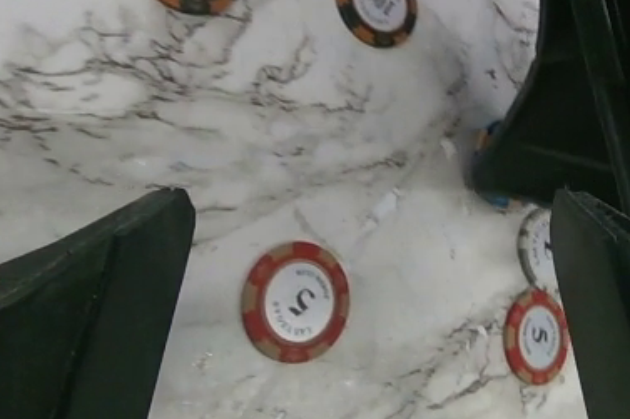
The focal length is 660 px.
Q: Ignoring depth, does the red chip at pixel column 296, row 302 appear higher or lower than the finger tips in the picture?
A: In the picture, the red chip at pixel column 296, row 302 appears lower than the finger tips.
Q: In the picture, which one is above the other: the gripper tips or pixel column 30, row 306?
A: The gripper tips appear above pixel column 30, row 306 in the picture.
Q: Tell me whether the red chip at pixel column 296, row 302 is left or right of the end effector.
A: I'm going with left.
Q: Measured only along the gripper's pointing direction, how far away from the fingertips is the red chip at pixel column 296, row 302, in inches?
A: 0.6 in forward.
